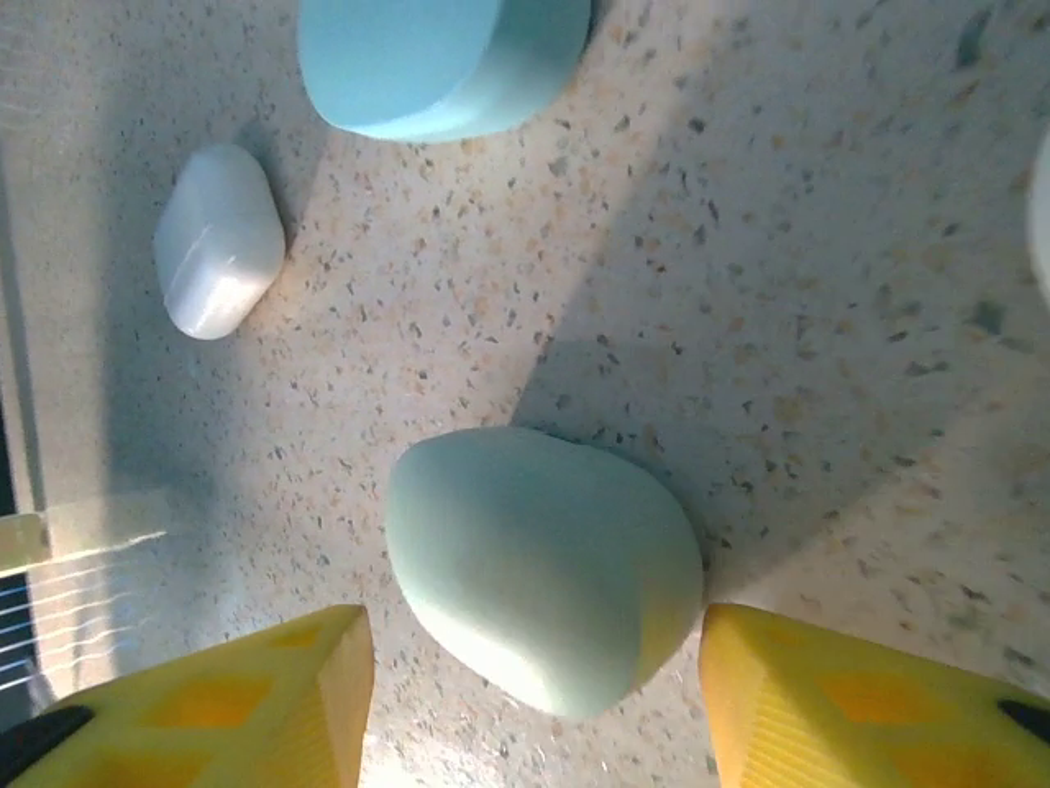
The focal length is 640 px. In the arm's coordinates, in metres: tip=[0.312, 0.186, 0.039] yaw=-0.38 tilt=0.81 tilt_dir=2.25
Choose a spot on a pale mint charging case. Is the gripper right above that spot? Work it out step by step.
Pale mint charging case: at (542, 567)
Where the gripper would land: (544, 635)
Error right in the picture ≈ -0.002 m
Error up in the picture ≈ 0.010 m
Picture right, in the arm's axes = (cos(yaw), sin(yaw)) = (cos(-0.38), sin(-0.38)) = (0.929, -0.371)
Picture up, in the arm's axes = (-sin(yaw), cos(yaw)) = (0.371, 0.929)
Move = error right · picture right + error up · picture up = -0.002 · (0.929, -0.371) + 0.010 · (0.371, 0.929) = (0.002, 0.010) m
Target = tip + move = (0.312, 0.186) + (0.002, 0.010) = (0.314, 0.196) m
Length of the move = √(0.002² + 0.010²) = 0.010 m
Lined up (within 0.02 m)? 0.010 < 0.02, so yes
